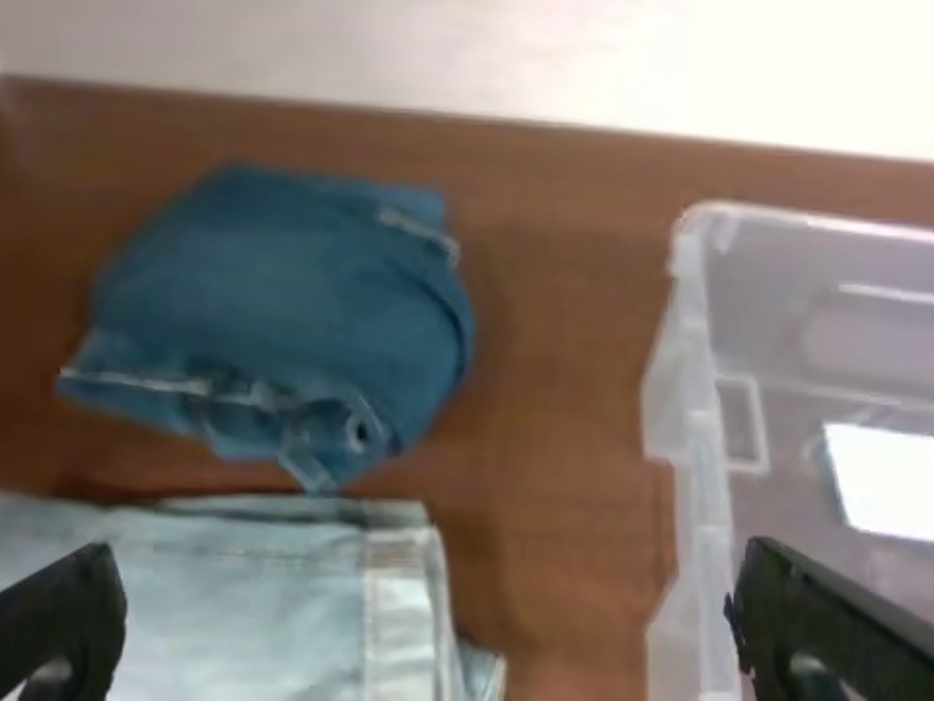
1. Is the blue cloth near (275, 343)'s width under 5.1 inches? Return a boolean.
False
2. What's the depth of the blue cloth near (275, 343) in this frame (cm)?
35.7 centimetres.
